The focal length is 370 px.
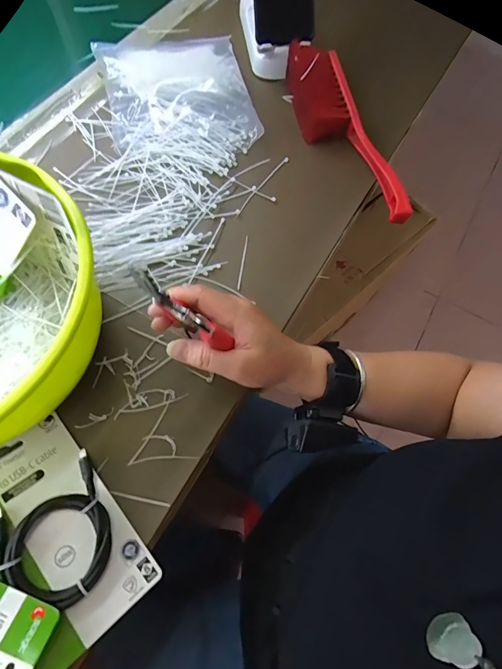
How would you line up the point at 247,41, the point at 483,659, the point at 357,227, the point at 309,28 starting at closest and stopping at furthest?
the point at 483,659
the point at 309,28
the point at 247,41
the point at 357,227

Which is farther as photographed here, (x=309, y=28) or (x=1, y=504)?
(x=309, y=28)

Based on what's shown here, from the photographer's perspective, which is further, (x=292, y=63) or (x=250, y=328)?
(x=292, y=63)

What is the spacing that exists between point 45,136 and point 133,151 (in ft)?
0.411

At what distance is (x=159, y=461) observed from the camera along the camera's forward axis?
332mm

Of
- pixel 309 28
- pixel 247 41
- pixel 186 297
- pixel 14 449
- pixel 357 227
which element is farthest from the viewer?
pixel 357 227

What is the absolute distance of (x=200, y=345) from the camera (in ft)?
0.913

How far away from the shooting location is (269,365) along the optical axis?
285 mm

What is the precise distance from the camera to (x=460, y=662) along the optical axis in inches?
6.89

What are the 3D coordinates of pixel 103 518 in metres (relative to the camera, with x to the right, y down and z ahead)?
(-0.124, 0.154, 0.307)

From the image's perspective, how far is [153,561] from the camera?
303 mm

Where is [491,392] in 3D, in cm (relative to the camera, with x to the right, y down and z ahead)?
(20.5, 4.9, 31.3)

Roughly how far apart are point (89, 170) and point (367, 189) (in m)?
0.366

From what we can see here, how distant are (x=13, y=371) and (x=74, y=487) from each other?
113 mm

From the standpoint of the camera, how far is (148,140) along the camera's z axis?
0.467m

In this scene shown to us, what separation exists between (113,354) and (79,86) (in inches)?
16.41

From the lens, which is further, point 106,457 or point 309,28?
point 309,28

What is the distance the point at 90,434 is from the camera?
339 millimetres

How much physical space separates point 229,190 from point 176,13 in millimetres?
396

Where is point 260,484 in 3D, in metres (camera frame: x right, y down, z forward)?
(0.015, 0.232, 0.568)

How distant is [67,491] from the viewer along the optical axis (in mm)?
310

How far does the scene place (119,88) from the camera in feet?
1.614

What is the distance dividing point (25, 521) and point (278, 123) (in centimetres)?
56.1
